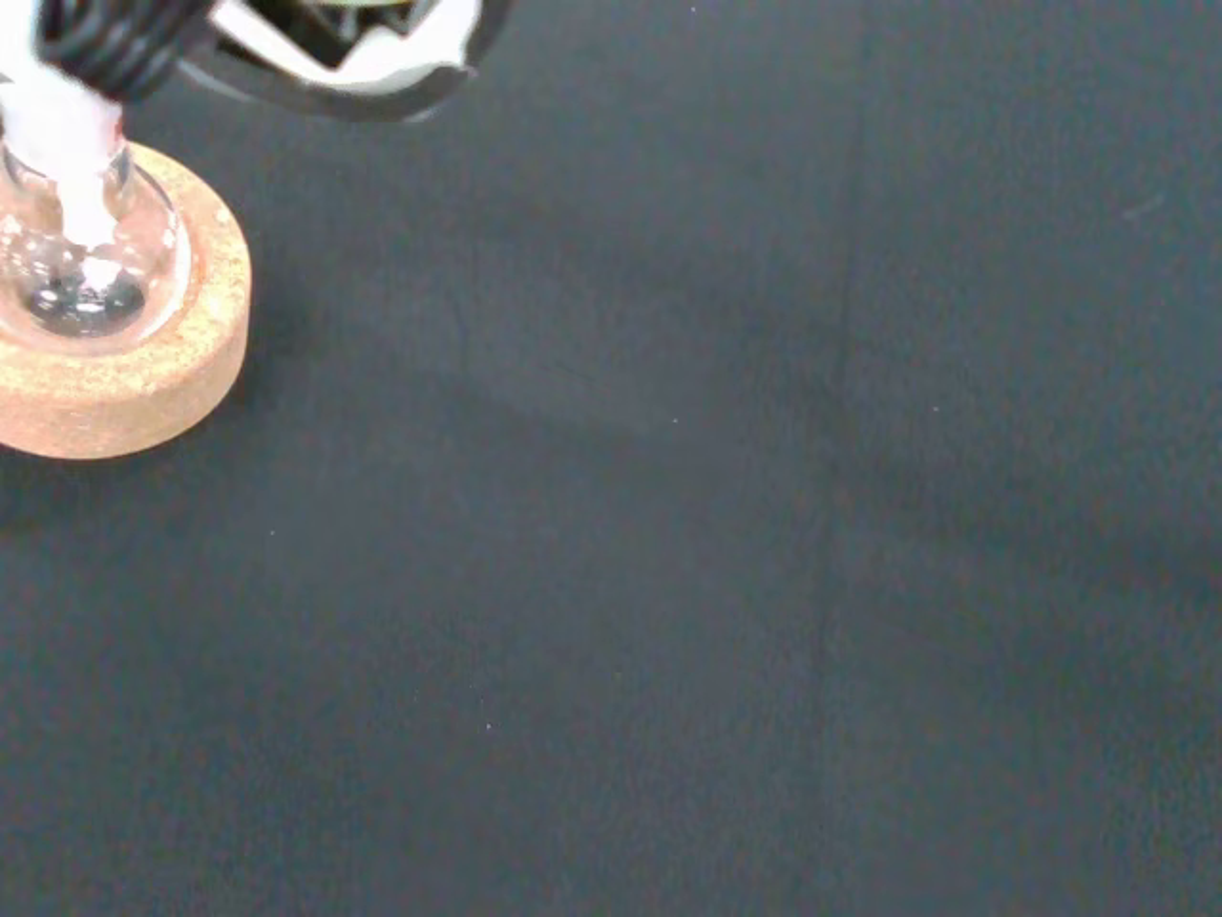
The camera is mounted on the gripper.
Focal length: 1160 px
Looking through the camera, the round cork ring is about 11 inches away.
